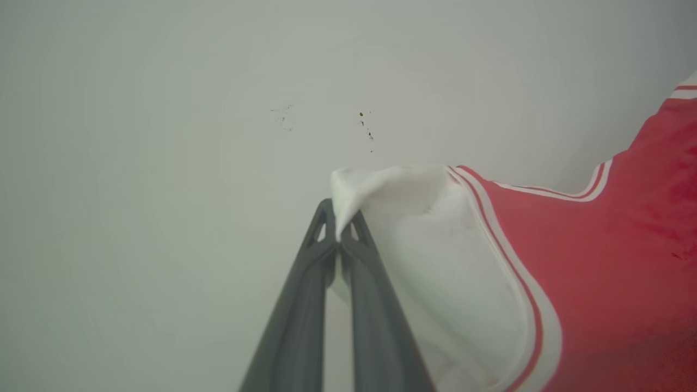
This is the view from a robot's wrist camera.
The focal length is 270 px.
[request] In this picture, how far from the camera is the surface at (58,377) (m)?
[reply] 0.274
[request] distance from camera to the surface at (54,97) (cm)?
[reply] 29.0
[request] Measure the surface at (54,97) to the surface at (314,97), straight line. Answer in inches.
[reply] 11.9
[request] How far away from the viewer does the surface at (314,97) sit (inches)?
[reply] 13.7
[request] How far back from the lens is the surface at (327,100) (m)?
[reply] 0.352
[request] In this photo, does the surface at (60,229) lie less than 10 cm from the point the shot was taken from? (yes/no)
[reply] No.
